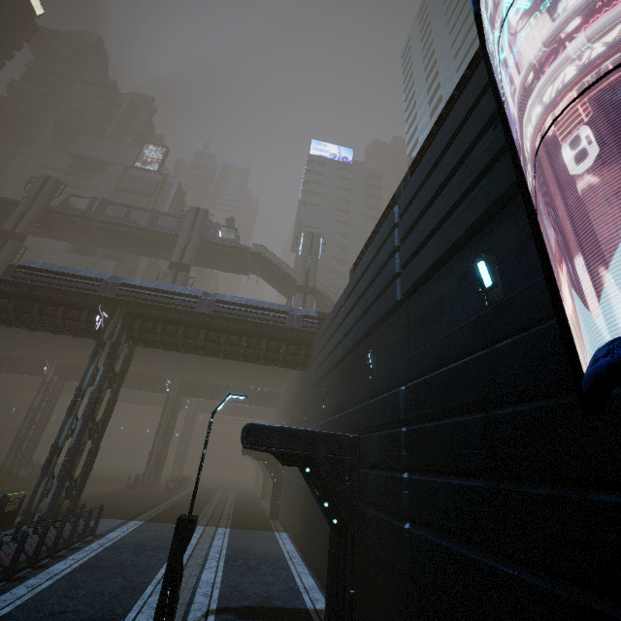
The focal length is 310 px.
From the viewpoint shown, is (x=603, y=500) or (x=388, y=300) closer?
(x=603, y=500)

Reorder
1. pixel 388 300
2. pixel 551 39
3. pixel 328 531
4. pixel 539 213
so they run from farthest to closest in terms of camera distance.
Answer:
pixel 328 531 > pixel 388 300 > pixel 551 39 > pixel 539 213

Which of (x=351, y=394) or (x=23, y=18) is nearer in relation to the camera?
(x=351, y=394)

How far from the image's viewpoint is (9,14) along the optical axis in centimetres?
4709

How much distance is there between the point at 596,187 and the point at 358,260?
38.2ft

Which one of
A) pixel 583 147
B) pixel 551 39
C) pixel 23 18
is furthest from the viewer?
pixel 23 18

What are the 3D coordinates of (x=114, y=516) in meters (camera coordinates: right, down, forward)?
(-12.05, 12.65, 19.05)

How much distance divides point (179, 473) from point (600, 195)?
181 feet

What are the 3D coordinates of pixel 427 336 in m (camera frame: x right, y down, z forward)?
(2.71, 0.59, 7.18)

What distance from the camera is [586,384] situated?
7.51ft

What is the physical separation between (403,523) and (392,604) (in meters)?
1.87

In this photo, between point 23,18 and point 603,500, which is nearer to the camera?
point 603,500

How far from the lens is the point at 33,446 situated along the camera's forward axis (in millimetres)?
34250

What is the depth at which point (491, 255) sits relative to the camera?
550 centimetres

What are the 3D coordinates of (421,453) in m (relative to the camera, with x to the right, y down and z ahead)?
(2.22, 2.86, 6.20)

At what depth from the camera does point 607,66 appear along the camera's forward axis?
3744 mm

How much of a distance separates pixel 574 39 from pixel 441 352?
5205mm

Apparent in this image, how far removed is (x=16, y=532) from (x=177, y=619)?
690 centimetres

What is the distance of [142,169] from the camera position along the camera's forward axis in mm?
56250

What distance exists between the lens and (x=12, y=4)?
155 ft

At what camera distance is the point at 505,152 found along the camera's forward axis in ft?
17.9

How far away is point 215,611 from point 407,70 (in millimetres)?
75872

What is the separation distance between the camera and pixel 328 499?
29.3ft
